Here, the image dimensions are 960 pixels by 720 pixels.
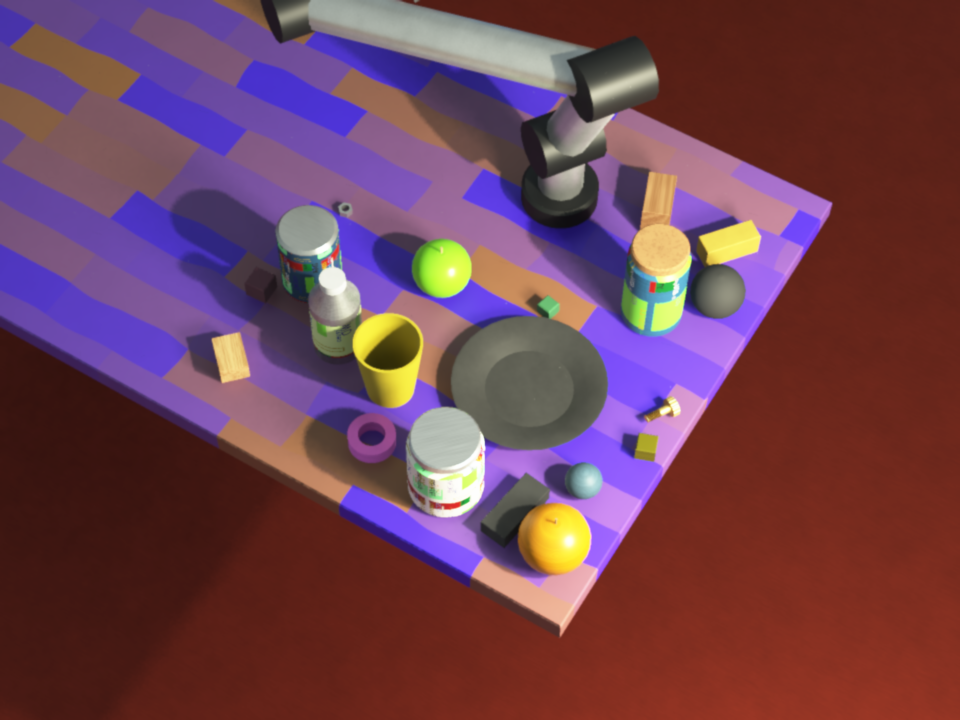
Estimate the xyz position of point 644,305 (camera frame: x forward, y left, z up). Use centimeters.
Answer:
(235.8, -19.4, 6.4)

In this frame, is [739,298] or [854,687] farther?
[854,687]

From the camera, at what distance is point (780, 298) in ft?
11.740

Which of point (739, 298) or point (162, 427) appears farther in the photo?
point (162, 427)

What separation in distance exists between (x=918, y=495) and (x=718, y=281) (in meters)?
1.134

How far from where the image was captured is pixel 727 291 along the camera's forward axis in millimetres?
2380

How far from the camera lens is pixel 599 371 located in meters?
2.370

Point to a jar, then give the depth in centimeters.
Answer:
(655, 280), 231.1 centimeters

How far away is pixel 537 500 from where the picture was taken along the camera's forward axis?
2270 mm

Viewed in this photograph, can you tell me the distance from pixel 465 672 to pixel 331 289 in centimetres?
108.8

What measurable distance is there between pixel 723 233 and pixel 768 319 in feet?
3.675

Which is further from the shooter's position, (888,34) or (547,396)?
(888,34)

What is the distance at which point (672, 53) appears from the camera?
3880 mm

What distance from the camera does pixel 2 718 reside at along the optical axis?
314.4 cm

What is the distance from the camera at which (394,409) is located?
2.360 meters

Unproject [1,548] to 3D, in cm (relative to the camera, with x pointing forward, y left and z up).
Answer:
(330.2, 79.0, -31.1)

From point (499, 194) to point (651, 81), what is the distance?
401 millimetres

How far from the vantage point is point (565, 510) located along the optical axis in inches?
87.06
